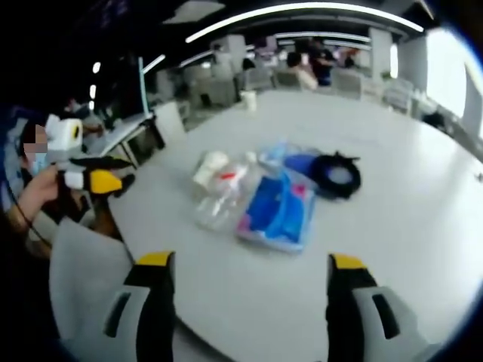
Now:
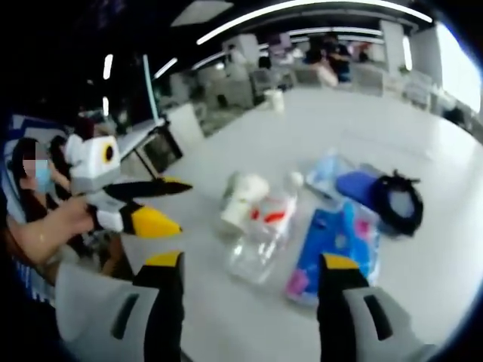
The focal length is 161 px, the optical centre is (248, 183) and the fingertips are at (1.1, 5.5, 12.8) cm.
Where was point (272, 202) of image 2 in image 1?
[227, 168]
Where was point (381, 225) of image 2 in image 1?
[318, 189]
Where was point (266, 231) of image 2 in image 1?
[222, 187]
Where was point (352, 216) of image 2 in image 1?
[288, 181]
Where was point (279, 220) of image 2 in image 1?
[230, 179]
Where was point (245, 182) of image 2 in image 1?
[211, 156]
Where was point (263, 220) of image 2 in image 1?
[220, 179]
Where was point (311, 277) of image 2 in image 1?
[255, 219]
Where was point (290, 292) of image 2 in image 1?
[238, 229]
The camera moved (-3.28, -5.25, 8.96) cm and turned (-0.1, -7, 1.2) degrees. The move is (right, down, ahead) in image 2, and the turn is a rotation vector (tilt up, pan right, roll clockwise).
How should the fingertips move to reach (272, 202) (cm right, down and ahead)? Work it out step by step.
Same point in image 1: (227, 168)
Lens distortion: small
Without the rotation = (227, 168) rotated by (0.1, 7, -1.2) degrees = (246, 168)
Disparity in y = 168 - 202 = -34 px
Pixels from centre = 168 - 183 = -15 px
Depth = (focal length * move down - pixels from centre * move ahead) / disparity = (161 * (-5.25) - (-15) * 8.96) / (-34) = (-845.25 - (-134.4)) / (-34) = -710.85 / (-34) = 20.9 cm
Right of the camera = (x - centre x) * depth / focal length = (272 - 248) * 20.9 / 161 = 3.1 cm
Down from the camera = (y - centre y) * depth / focal length = (202 - 183) * 20.9 / 161 = 2.5 cm
Offset = (right, down, depth) - fingertips = (3.1, 2.5, 20.9) - (1.1, 5.5, 12.8) = (2.0, -3.0, 8.1) cm
Is that point where the fingertips would close? no
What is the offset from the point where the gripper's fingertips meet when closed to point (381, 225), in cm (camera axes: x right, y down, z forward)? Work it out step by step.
Same point in image 1: (318, 189)
Lens distortion: too large to triangulate
Depth: about 16.9 cm
Right of the camera: about 19.5 cm
Down from the camera: about 6.1 cm
Offset = (right, down, depth) - fingertips = (19.5, 6.1, 16.9) - (1.1, 5.5, 12.8) = (18.4, 0.6, 4.1) cm
Is that point where the fingertips would close? no
